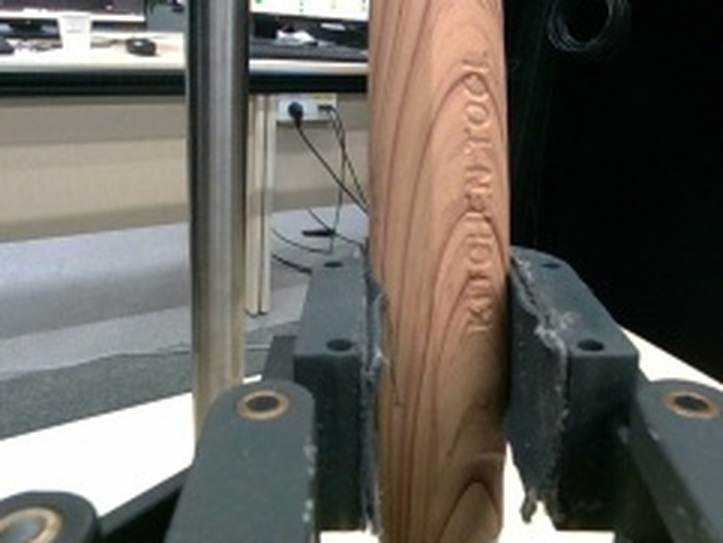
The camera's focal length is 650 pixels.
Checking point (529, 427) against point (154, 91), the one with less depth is point (529, 427).
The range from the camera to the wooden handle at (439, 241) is 93 mm.
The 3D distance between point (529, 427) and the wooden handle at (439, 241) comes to 28 mm.
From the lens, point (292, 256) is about 2398 mm away.
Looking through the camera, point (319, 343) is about 81 mm away.
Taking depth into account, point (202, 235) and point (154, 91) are 975 mm apart.
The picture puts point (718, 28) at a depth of 1175 mm.
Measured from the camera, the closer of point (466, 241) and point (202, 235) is point (466, 241).
